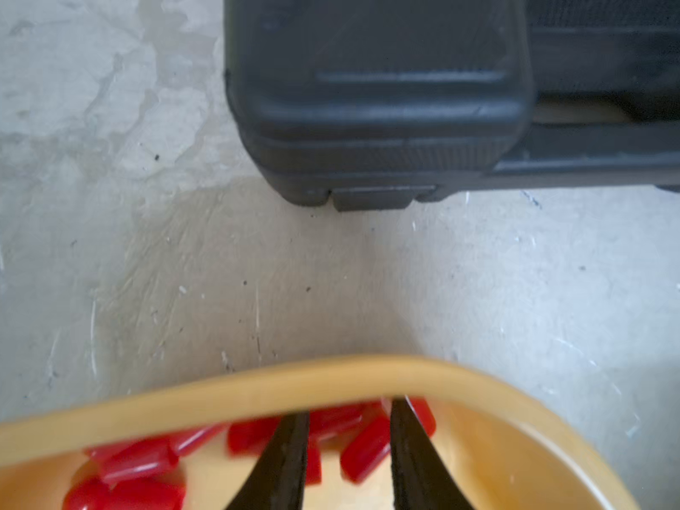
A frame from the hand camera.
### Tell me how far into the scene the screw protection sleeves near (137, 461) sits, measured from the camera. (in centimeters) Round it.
10 cm

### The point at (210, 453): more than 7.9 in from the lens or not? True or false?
false

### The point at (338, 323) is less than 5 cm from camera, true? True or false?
false

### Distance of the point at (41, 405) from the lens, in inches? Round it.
4 in

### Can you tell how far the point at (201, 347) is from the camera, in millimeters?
110 mm

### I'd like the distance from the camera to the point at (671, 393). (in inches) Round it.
5 in

